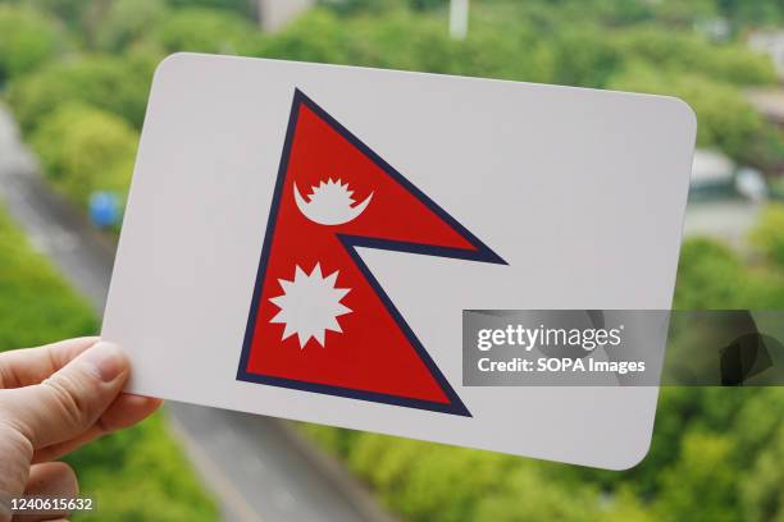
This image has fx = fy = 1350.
Estimate depth: the white card.
That's 51.3 cm.
What is the length of the white card at its widest or tallest, whichever is longer?
Somewhere around 21.0 cm.
